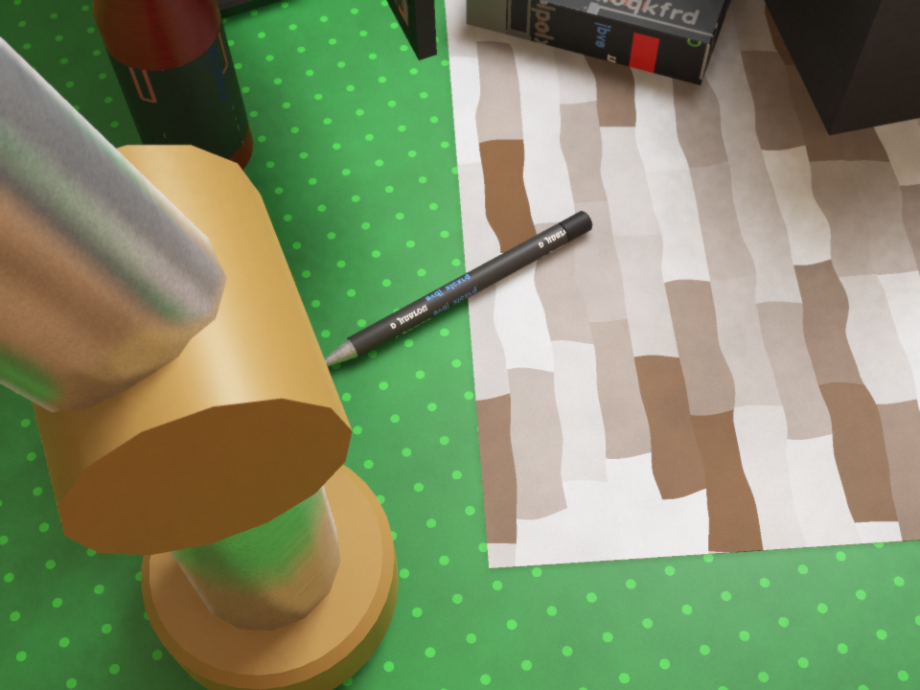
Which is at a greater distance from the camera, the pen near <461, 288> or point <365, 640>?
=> the pen near <461, 288>
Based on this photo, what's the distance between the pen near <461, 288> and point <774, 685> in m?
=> 0.210 m
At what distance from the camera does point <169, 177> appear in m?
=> 0.297 m
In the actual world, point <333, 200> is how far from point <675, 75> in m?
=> 0.183 m
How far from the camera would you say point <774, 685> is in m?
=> 0.455 m
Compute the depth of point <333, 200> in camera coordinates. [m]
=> 0.570 m
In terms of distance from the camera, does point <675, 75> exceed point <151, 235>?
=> yes
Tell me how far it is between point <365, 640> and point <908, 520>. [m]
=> 0.225 m
